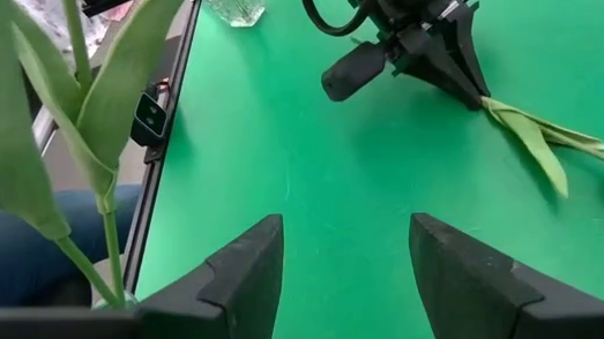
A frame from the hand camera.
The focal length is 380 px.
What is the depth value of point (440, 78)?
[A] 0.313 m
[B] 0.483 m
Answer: [A] 0.313 m
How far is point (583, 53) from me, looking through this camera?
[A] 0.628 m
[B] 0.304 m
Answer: [B] 0.304 m
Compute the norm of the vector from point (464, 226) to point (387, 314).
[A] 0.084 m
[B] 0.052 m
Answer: [A] 0.084 m
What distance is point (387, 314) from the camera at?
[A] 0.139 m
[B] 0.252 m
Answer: [B] 0.252 m
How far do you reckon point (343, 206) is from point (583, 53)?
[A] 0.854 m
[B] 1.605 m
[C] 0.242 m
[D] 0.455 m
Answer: [C] 0.242 m
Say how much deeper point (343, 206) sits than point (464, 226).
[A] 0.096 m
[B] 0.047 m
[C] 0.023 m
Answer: [B] 0.047 m
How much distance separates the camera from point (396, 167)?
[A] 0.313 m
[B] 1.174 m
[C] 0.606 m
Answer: [A] 0.313 m
